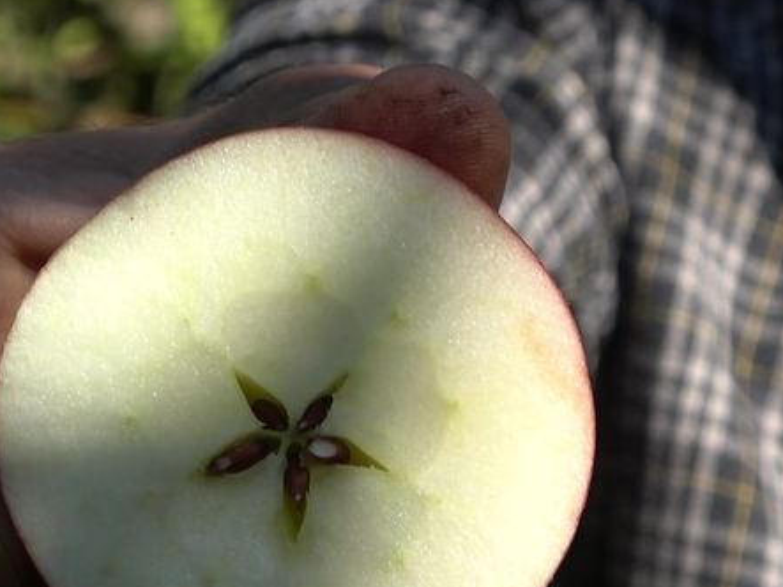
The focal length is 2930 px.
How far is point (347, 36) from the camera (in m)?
0.48
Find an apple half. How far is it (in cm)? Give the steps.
Location: (297, 426)
Endpoints: (6, 347), (578, 501)
Apparent span = √((578 − 6)² + (501 − 347)²) = 592 px
Physical span ≈ 7.2 cm
Depth = focal length × physical span ÷ apparent span = 2930 × 7.2 ÷ 592 = 35.6 cm
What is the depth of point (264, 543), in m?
0.35
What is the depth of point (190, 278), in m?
0.36
